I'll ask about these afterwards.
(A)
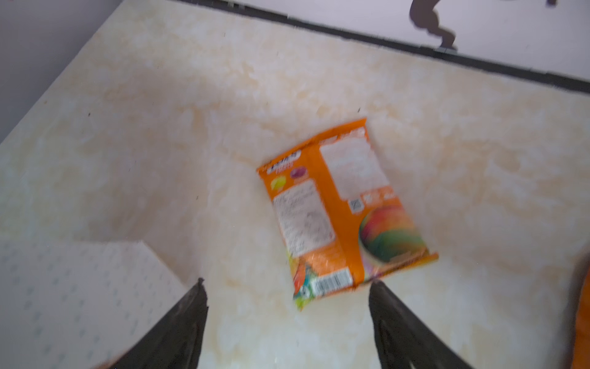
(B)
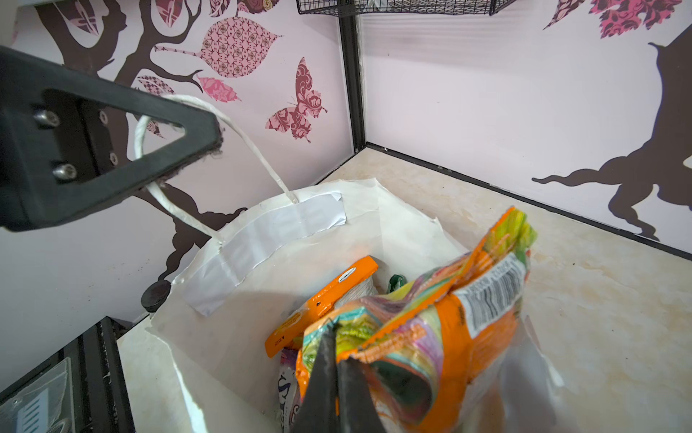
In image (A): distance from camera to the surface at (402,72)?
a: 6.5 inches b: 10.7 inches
b
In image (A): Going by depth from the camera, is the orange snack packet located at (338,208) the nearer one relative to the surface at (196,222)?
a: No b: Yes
b
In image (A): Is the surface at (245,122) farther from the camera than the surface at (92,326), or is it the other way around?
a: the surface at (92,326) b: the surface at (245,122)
b
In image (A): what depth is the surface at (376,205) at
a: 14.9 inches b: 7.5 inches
b
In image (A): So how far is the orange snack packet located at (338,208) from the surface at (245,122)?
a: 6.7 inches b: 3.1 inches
a
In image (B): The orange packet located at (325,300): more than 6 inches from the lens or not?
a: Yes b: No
a
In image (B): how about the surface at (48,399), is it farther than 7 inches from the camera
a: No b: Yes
b
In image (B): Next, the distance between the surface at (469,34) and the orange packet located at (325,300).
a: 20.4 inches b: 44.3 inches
a
